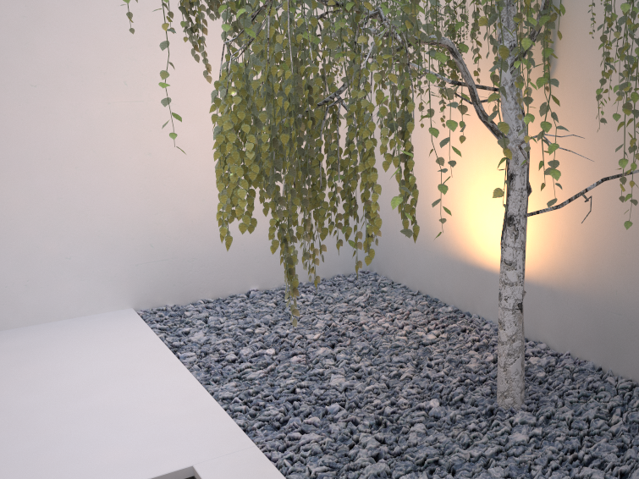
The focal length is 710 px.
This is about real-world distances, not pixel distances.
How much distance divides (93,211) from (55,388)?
49.6 inches

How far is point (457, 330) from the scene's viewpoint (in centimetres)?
366

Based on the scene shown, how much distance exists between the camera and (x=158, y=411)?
3.01 metres

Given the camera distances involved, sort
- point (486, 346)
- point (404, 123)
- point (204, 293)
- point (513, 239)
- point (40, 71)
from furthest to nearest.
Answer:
point (204, 293) → point (40, 71) → point (486, 346) → point (513, 239) → point (404, 123)

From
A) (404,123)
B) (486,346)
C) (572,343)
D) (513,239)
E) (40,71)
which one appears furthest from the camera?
(40,71)

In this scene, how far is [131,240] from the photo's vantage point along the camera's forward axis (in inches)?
176

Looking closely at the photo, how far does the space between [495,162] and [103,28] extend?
2.15m

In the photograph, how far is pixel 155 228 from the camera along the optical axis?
14.8 feet

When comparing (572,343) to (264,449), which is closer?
(264,449)

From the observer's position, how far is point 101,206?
173 inches

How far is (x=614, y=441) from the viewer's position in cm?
230

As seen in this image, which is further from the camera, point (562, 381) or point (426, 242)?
point (426, 242)

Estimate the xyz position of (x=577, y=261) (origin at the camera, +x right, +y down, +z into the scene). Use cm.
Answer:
(112, 8, 303)

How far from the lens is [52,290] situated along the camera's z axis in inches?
172

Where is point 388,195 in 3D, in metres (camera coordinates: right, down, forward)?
(0.42, -0.28, 4.65)

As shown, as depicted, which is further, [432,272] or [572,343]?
[432,272]

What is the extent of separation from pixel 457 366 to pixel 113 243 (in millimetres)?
2161

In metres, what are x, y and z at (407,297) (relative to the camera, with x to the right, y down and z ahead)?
(0.51, 0.34, 4.32)

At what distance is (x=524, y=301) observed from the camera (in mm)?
3442

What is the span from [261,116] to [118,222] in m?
2.89

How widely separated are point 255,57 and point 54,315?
3.12m

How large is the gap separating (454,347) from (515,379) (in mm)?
779

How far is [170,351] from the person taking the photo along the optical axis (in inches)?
146
